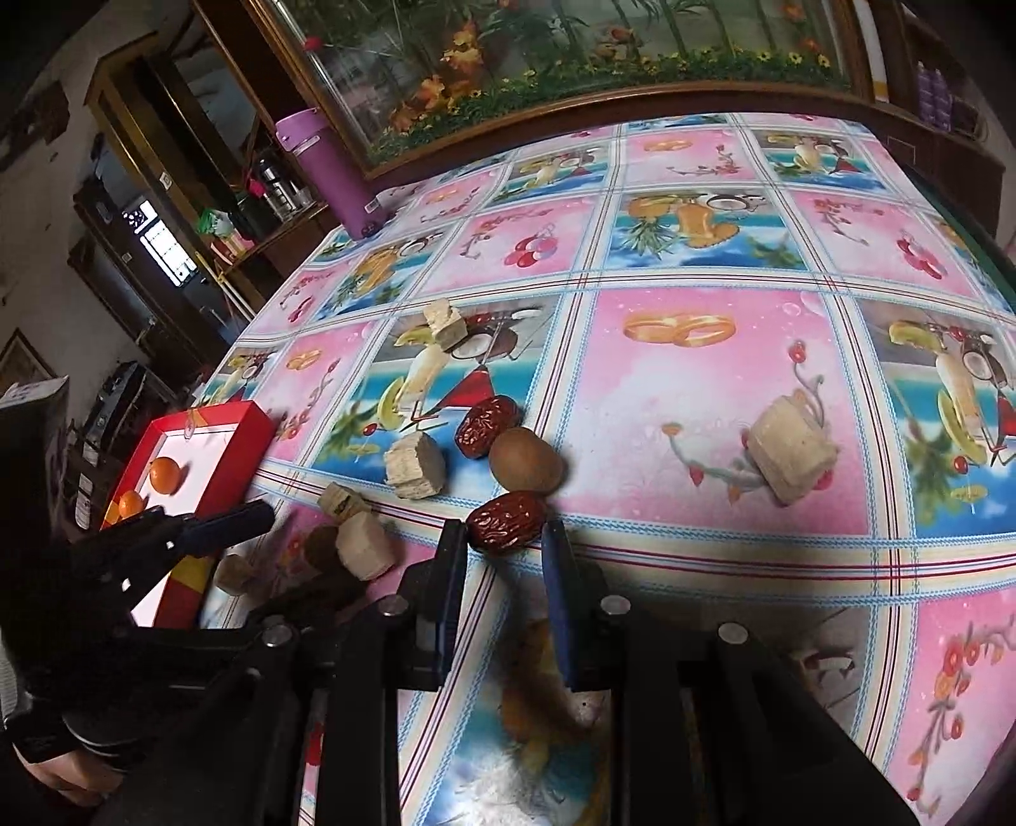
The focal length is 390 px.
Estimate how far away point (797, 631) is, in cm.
7.9
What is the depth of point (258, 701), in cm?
4.4
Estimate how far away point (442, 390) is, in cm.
20.0
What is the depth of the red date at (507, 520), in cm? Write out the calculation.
Actual size ≈ 1.8 cm
Edges: (500, 495), (516, 548)
Apparent size = √((516 - 500)² + (548 - 495)²) = 55 px
Distance = focal length × actual size / apparent size = 390 × 1.8 / 55 = 12.8 cm
